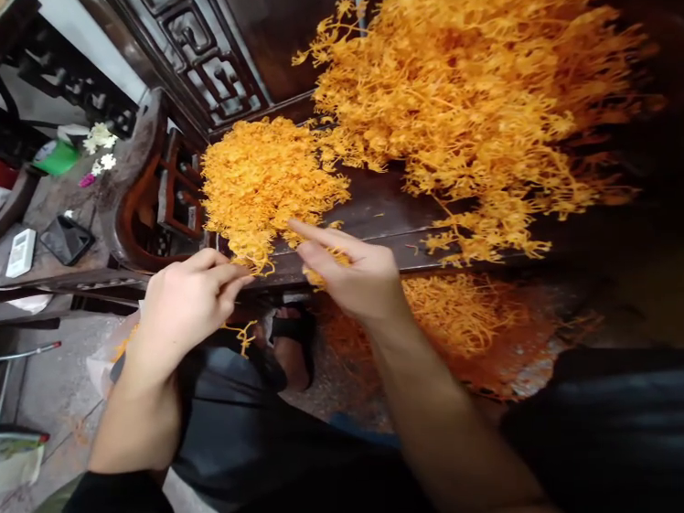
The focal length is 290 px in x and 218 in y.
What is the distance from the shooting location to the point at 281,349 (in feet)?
2.186

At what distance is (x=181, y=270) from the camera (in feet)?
0.709

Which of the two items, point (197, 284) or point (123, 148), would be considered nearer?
point (197, 284)

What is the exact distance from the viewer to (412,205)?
0.555 metres

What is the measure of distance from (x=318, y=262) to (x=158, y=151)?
1.343 ft

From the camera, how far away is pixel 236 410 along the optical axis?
0.327 metres

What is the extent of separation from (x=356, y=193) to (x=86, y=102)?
519 mm

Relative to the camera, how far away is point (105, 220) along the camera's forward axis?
0.942 ft

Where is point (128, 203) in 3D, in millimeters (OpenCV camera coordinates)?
(-280, -98, 320)

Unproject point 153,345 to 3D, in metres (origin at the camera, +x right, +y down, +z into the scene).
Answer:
(-0.148, 0.099, 0.202)

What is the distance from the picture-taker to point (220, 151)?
48.4cm

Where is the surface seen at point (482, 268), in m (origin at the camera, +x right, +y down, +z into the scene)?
(0.246, 0.030, 0.697)

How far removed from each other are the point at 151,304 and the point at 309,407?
647mm

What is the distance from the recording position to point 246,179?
436 mm

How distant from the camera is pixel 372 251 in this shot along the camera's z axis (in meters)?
0.278

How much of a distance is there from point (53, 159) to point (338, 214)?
66.9 centimetres

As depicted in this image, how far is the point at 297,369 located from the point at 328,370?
0.355 ft

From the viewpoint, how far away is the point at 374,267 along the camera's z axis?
273mm

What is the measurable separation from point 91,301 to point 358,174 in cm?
77.0

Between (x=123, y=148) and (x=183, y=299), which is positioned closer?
(x=183, y=299)
